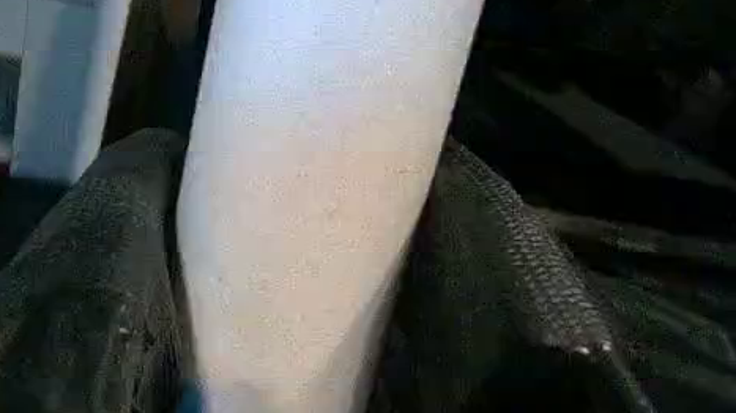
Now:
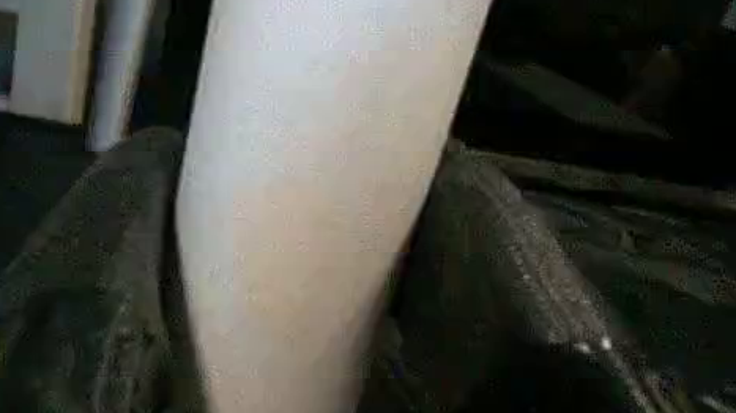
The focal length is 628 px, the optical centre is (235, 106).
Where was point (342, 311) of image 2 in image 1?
moved
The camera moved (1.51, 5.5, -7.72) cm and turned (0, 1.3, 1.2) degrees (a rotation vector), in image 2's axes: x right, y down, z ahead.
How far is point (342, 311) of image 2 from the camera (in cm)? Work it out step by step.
In image 1: it moved, so can't triangulate
Depth ≈ 8.8 cm
